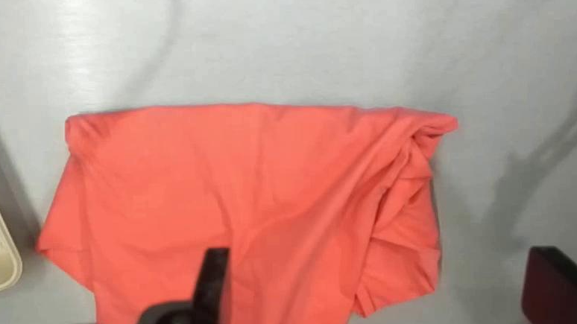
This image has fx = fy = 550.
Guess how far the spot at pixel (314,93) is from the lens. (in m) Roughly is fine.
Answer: 0.56 metres
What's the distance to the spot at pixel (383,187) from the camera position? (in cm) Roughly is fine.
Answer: 54 centimetres
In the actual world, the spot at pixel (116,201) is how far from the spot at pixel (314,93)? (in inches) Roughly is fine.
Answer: 9 inches
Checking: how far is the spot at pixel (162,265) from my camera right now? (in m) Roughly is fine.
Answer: 0.58 metres
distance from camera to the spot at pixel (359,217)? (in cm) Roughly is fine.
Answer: 56 centimetres
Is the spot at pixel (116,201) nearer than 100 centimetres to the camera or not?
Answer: Yes
